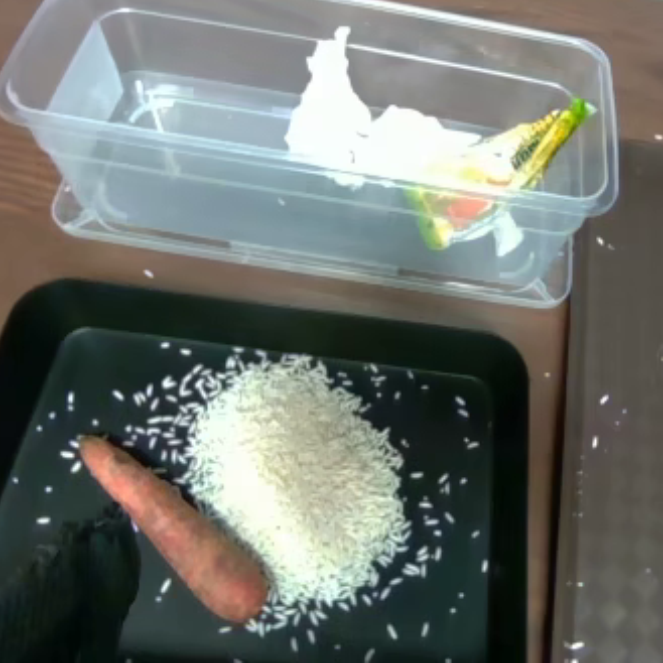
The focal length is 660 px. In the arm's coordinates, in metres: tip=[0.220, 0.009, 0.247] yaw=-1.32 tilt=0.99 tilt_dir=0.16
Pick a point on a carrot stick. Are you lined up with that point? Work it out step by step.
Carrot stick: pixel (210, 563)
Spot straight below the gripper: (344, 633)
Offset right in the picture ≈ -0.064 m
Offset up in the picture ≈ 0.027 m
Picture right, in the arm's axes = (cos(yaw), sin(yaw)) = (cos(-1.32), sin(-1.32)) = (0.248, -0.969)
Picture up, in the arm's axes = (-sin(yaw), cos(yaw)) = (0.969, 0.248)
Move = offset right × picture right + offset up × picture up = -0.064 × (0.248, -0.969) + 0.027 × (0.969, 0.248) = (0.010, 0.069) m
Goal = tip + move = (0.220, 0.009) + (0.010, 0.069) = (0.230, 0.078) m
Length of the move = √(0.010² + 0.069²) = 0.070 m
Lined up (within 0.02 m)? 0.070 ≥ 0.02, so no
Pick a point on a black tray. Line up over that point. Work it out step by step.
Black tray: pixel (89, 331)
Spot straight below the gripper: (344, 633)
Offset right in the picture ≈ -0.155 m
Offset up in the picture ≈ 0.151 m
Picture right, in the arm's axes = (cos(yaw), sin(yaw)) = (cos(-1.32), sin(-1.32)) = (0.248, -0.969)
Picture up, in the arm's axes = (-sin(yaw), cos(yaw)) = (0.969, 0.248)
Move = offset right × picture right + offset up × picture up = -0.155 × (0.248, -0.969) + 0.151 × (0.969, 0.248) = (0.108, 0.188) m
Goal = tip + move = (0.220, 0.009) + (0.108, 0.188) = (0.328, 0.197) m
Length of the move = √(0.108² + 0.188²) = 0.217 m
Lined up already (within 0.02 m)? 0.217 ≥ 0.02, so no
